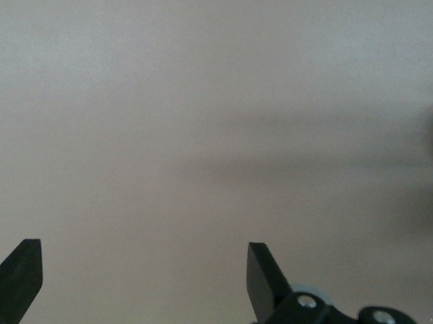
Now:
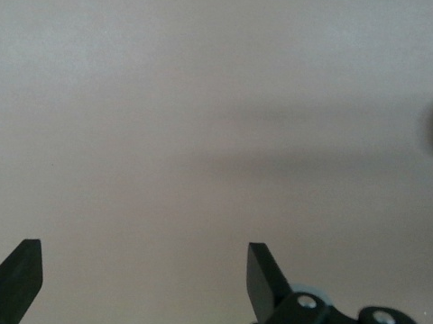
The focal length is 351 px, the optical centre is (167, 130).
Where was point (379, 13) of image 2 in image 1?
[386, 24]
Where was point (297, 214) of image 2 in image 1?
[304, 219]
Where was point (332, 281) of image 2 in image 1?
[338, 285]
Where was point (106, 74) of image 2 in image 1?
[120, 80]
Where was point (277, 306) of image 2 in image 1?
on the gripper
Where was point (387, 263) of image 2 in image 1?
[392, 268]
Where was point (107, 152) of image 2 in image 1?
[119, 156]
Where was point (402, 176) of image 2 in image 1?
[408, 183]
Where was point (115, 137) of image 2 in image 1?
[127, 142]
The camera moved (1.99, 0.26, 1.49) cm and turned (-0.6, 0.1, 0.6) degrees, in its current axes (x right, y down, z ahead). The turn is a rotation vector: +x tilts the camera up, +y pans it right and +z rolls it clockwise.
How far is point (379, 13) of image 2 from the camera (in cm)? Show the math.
Same point in image 1: (386, 24)
Lens distortion: small
Corrected for the turn = (386, 24) rotated by (0.6, -0.1, -0.6) degrees = (385, 18)
Shift in x = 385 − 379 = 6 px, too small to triangulate
Depth by eye ≈ 59.0 cm
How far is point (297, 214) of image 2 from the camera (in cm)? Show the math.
Same point in image 1: (304, 219)
Lens distortion: small
Corrected for the turn = (304, 219) rotated by (0.6, -0.1, -0.6) degrees = (304, 214)
Shift in x = 304 − 297 = 7 px, too small to triangulate
Depth by eye ≈ 64.2 cm
